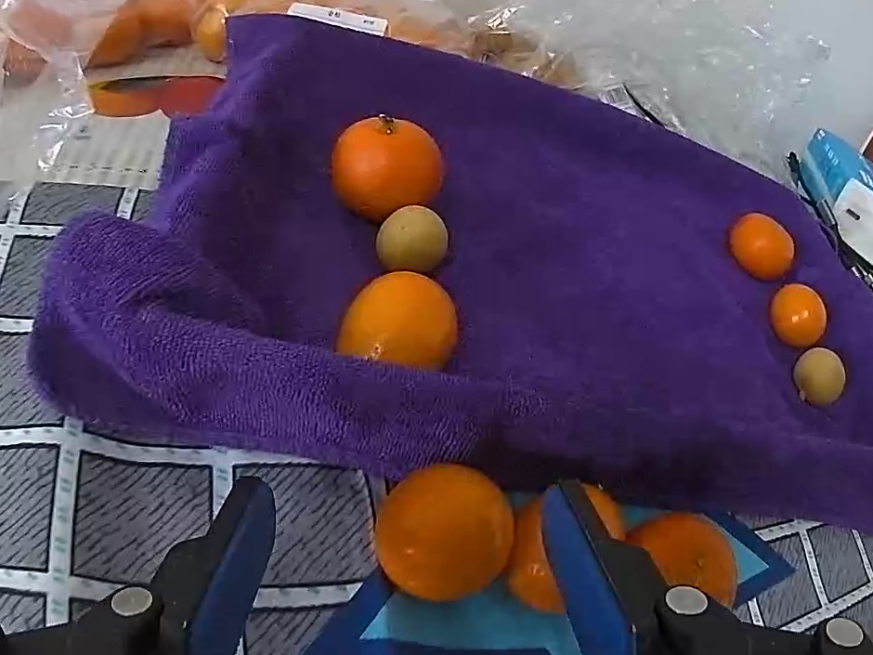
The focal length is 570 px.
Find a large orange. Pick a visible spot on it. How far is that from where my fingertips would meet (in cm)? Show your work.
Where the fingertips would meet: pixel (407, 491), depth ≈ 13.1 cm
Large orange: pixel (384, 161), depth ≈ 19.1 cm
Ahead = object depth - fingertip depth = 19.1 - 13.1 = 6.0 cm
Right of the fingertips ≈ -0.8 cm
Down from the fingertips ≈ -9.8 cm
Distance = √(ahead² + right² + down²) = √(6.0² + (-0.8)² + (-9.8)²) = 11.5 cm
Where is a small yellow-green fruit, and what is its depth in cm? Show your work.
Pixel: (415, 237)
Edge pixels: (376, 239), (448, 239)
Apparent size = 448 - 376 = 72 px
Real size ≈ 2.5 cm
Depth = focal length · real size / apparent size = 570 · 2.5 / 72 = 19.8 cm
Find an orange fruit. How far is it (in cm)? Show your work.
Pixel: (446, 526)
Edge pixels: (375, 532), (513, 532)
Apparent size = 513 - 375 = 138 px
Real size ≈ 3.2 cm
Depth = focal length · real size / apparent size = 570 · 3.2 / 138 = 13.2 cm
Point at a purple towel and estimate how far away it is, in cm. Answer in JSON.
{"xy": [616, 354], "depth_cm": 20.5}
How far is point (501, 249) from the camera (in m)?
0.223
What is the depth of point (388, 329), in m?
0.150
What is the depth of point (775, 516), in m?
0.180
